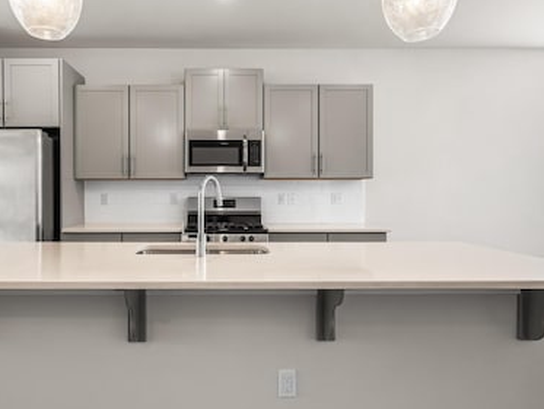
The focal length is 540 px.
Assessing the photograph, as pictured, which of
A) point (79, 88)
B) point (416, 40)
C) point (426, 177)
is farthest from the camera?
point (426, 177)

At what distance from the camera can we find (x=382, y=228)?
15.9ft

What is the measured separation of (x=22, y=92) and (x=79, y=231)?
123 cm

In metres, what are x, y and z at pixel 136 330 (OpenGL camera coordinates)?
(-0.51, -0.48, -1.98)

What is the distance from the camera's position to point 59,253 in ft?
7.50

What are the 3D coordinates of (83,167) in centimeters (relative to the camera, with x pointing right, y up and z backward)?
(-161, 32, -445)

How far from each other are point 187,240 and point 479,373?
2.61m

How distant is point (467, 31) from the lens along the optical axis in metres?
4.71

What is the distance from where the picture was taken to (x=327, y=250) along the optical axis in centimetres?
243

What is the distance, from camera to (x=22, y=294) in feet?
6.47

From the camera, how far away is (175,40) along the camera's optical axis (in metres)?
4.69

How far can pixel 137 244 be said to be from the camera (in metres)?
2.67

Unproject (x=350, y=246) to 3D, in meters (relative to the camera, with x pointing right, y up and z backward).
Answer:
(0.37, -0.20, -2.63)

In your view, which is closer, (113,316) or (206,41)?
(113,316)

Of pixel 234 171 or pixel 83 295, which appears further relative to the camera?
pixel 234 171

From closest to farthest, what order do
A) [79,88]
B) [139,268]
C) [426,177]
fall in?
[139,268], [79,88], [426,177]

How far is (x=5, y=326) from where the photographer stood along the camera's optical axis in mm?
1968

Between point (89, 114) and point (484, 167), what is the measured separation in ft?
12.1

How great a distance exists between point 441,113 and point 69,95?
340 centimetres

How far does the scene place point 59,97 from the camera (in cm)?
423

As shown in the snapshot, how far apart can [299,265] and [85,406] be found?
38.7 inches

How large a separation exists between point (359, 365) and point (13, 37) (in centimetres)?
410
